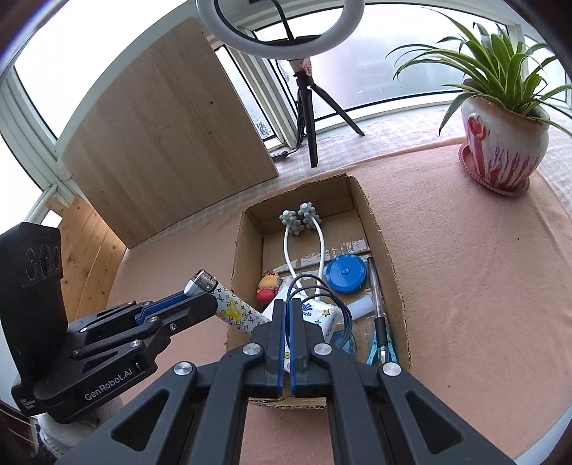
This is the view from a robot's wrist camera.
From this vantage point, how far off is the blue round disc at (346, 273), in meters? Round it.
~0.25 meters.
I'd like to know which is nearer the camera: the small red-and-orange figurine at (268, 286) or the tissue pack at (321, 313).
The tissue pack.
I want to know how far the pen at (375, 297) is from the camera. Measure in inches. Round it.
~9 inches.
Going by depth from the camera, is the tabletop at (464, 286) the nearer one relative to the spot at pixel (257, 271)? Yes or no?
Yes.
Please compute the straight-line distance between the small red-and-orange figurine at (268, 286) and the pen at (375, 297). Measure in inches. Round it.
~5 inches.
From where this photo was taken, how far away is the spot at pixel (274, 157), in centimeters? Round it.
~49 centimeters.
